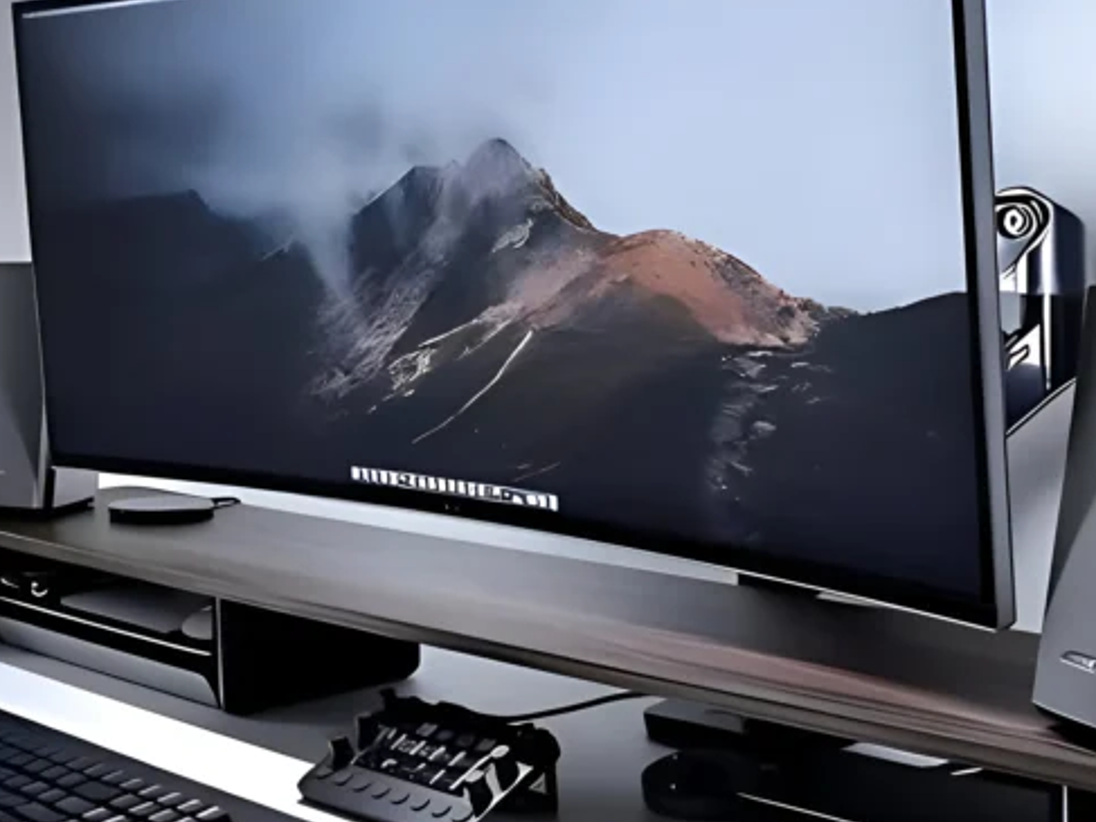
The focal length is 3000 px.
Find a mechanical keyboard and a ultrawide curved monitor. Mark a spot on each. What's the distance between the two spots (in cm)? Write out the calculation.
Mechanical keyboard: at (16, 807), depth: about 163.1 cm
Ultrawide curved monitor: at (554, 233), depth: about 178.8 cm
Difference in the image plane: about 43.7 cm
Depth difference = 178.8 - 163.1 = 15.7 cm
Straight-line distance = sqrt(difference in the image plane^2 + depth difference^2) = sqrt(43.7^2 + 15.7^2) = 46.4 cm
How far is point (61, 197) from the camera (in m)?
2.138
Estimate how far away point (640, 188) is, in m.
1.736
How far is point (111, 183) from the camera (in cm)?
209.8
